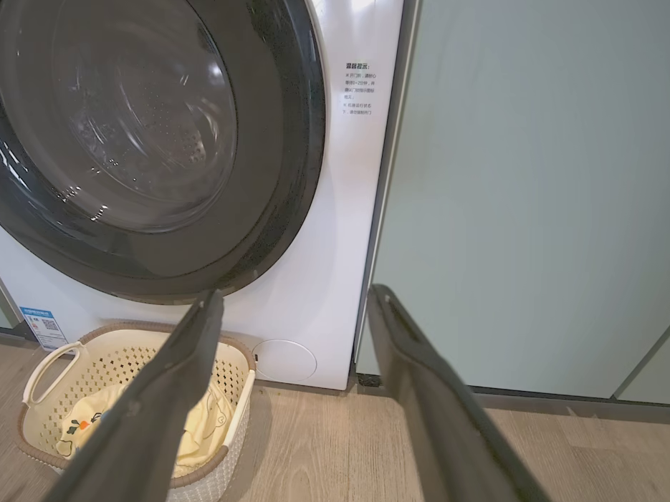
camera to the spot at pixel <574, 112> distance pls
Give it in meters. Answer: Somewhere near 0.361 m.
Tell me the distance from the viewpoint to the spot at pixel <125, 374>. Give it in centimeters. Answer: Roughly 55.9 cm from the viewpoint.
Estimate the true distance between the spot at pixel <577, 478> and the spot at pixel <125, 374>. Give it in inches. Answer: Somewhere around 29.7 in.
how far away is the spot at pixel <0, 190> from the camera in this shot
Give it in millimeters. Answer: I'd say 398 mm.
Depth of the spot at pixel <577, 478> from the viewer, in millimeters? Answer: That's 574 mm.
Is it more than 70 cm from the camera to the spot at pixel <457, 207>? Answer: No.
